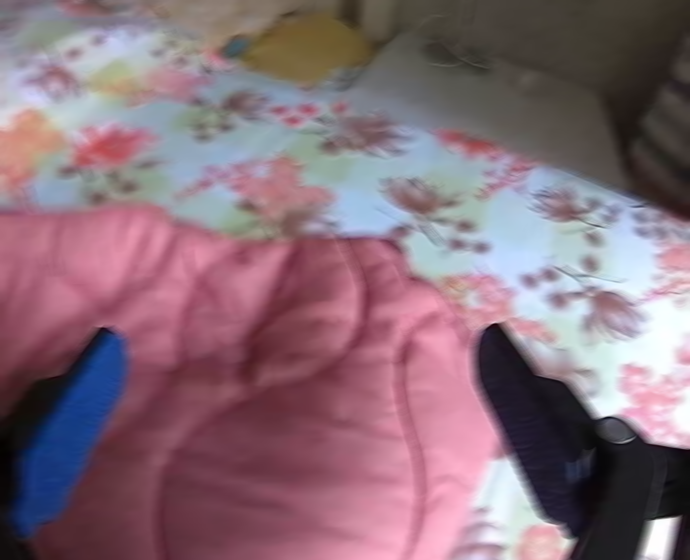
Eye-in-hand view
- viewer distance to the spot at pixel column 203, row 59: 0.480 meters
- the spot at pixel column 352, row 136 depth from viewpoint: 0.420 meters
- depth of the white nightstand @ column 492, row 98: 0.837 meters
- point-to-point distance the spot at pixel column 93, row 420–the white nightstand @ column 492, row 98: 0.904 meters
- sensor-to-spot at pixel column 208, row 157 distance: 0.377 meters
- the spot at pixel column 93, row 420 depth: 0.085 meters
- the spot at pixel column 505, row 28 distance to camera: 0.935 meters
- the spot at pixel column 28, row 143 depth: 0.340 meters
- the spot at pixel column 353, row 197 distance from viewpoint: 0.367 meters
